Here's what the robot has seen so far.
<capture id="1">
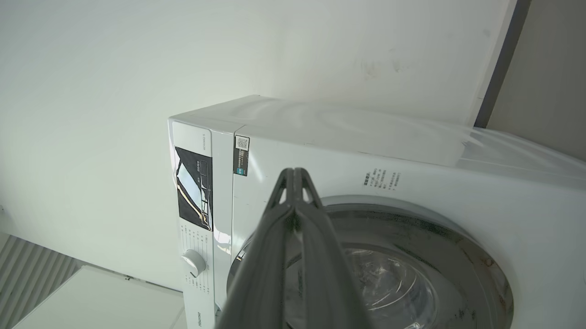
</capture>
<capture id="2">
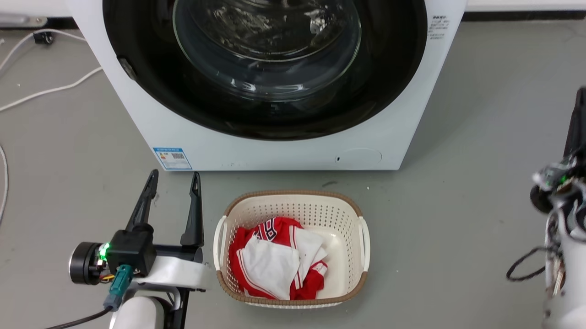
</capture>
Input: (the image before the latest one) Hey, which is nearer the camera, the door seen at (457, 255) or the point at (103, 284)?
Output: door seen at (457, 255)
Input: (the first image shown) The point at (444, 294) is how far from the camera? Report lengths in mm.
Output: 385
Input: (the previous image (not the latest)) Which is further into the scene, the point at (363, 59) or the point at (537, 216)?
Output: point at (363, 59)
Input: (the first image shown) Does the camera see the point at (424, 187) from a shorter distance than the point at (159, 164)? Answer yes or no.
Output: yes
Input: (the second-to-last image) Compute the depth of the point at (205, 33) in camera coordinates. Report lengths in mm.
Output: 899
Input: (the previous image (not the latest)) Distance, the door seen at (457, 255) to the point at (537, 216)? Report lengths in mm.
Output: 135
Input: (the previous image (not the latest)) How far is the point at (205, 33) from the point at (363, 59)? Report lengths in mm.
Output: 627
